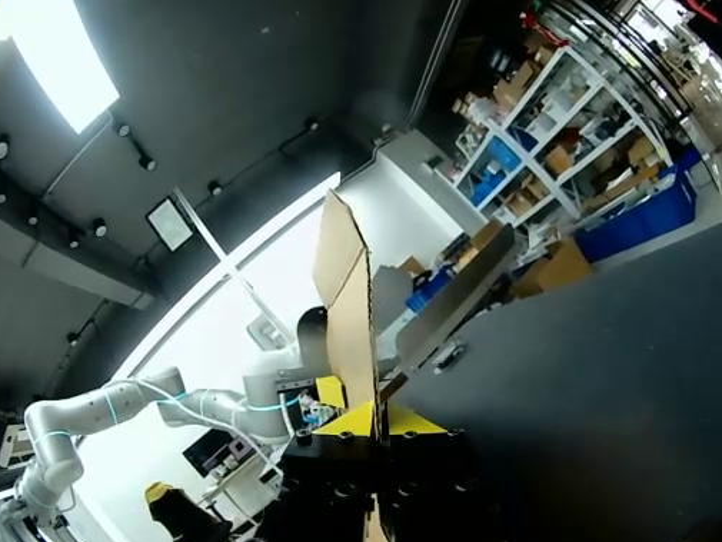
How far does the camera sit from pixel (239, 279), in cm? Approx. 150.7 centimetres
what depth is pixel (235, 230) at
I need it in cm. Approx. 344.8 centimetres
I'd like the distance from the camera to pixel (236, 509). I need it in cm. Approx. 255.3 centimetres
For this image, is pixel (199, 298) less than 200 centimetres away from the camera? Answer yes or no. No
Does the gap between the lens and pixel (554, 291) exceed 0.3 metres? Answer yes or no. Yes
